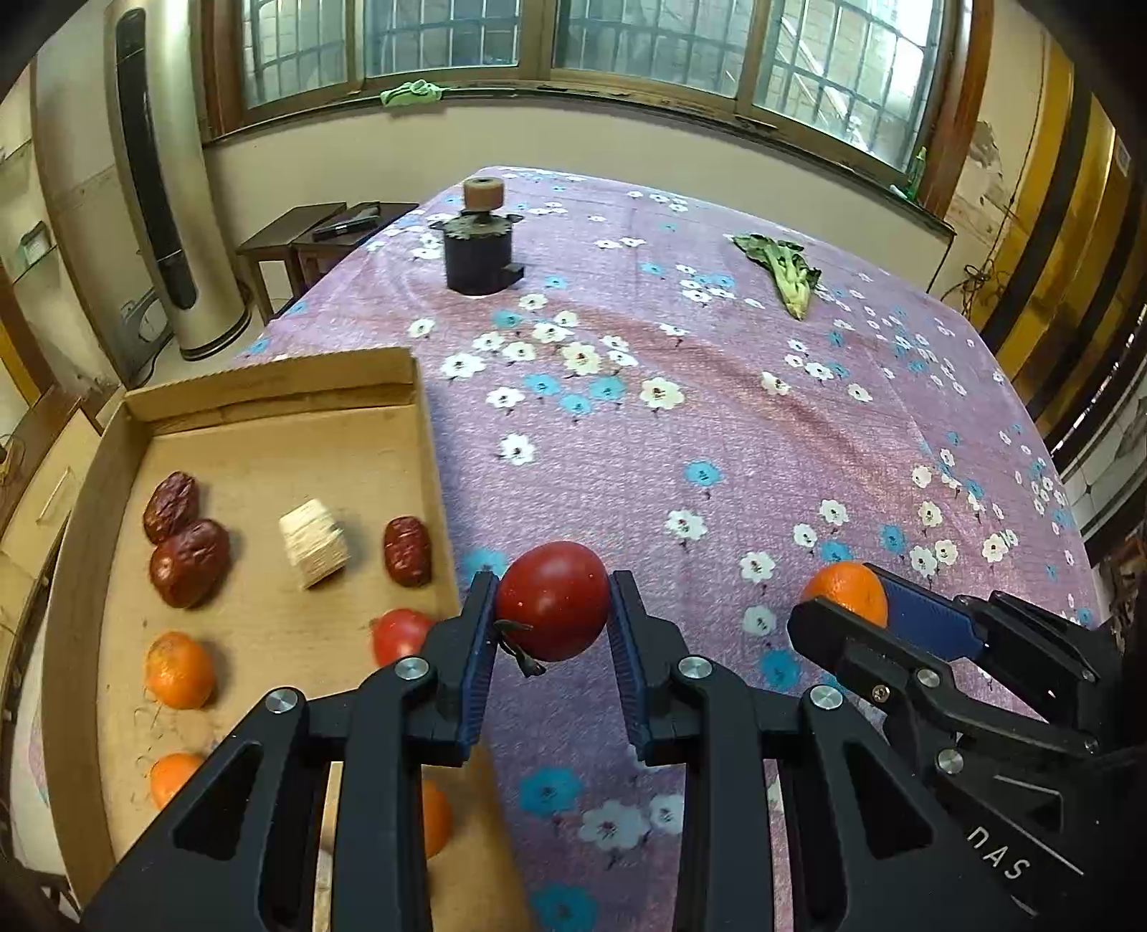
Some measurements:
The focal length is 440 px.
Input: Estimate where the leafy green vegetable is relative to the camera in 3D, returning x, y, z in inches with axes x forward, y right, z up.
Output: (16.7, 10.6, 9.8)
